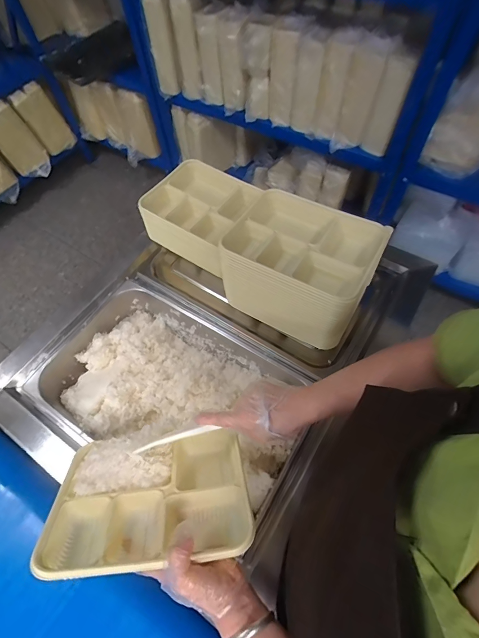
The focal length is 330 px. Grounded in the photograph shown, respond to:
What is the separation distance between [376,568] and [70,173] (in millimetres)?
2222

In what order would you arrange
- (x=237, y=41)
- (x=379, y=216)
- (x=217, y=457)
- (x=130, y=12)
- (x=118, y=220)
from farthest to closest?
1. (x=118, y=220)
2. (x=379, y=216)
3. (x=130, y=12)
4. (x=237, y=41)
5. (x=217, y=457)

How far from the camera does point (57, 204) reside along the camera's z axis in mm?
1931

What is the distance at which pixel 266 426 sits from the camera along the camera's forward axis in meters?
0.43

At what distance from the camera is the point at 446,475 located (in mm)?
227

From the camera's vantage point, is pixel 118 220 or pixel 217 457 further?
pixel 118 220

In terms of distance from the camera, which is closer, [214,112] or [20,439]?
[20,439]

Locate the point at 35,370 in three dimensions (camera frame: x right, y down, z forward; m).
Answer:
(-0.410, 0.103, 0.664)

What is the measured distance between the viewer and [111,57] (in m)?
1.69

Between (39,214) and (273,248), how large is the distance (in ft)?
6.03

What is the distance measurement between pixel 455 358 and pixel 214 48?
1333mm

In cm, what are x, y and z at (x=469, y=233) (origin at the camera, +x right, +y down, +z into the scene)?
(91.9, -34.1, 132.2)

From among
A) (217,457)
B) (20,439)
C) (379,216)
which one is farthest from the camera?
(379,216)

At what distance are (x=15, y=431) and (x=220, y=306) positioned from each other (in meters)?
0.45

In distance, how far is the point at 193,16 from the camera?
3.830ft

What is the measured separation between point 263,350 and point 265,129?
1.02m

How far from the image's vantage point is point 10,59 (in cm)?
178.4

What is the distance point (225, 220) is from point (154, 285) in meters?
0.22

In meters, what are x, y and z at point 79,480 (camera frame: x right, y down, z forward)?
(-0.220, 0.222, 0.455)

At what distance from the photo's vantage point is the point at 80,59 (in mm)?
1673

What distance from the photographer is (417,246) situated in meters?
1.33

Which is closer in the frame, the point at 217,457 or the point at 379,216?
the point at 217,457

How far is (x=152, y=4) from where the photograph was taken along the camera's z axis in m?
1.20
